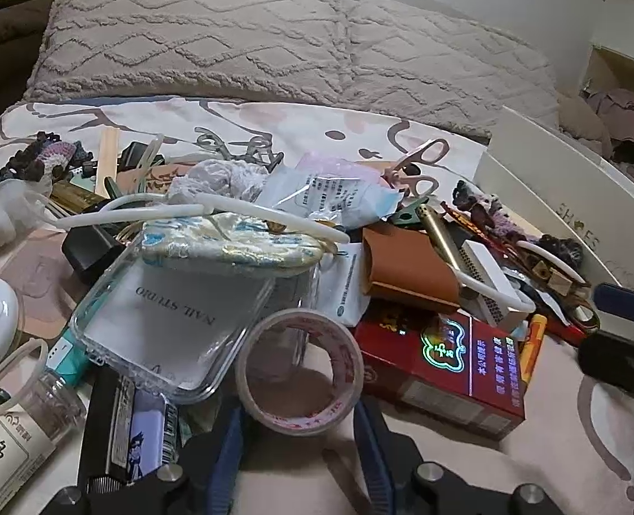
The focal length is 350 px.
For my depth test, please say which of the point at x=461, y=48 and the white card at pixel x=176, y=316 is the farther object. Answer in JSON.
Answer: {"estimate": "point at x=461, y=48"}
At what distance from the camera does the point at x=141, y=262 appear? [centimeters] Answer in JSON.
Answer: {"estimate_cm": 14.3}
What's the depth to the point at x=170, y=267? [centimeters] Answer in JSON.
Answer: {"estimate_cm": 10.8}
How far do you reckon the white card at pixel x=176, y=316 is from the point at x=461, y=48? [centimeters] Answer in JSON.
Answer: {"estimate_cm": 91.2}
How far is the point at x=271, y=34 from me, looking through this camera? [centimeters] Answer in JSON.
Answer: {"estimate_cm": 58.6}
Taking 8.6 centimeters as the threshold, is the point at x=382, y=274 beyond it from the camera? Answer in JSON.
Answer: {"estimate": true}
